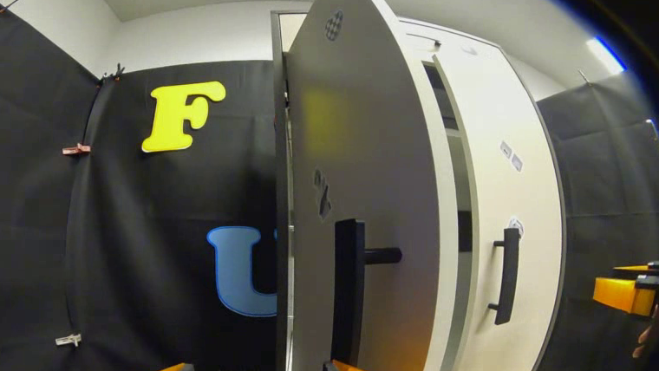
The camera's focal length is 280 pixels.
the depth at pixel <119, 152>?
approximately 0.760m

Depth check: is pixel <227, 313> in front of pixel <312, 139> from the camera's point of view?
no

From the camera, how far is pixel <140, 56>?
approximately 0.907m

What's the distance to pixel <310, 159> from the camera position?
approximately 0.326m

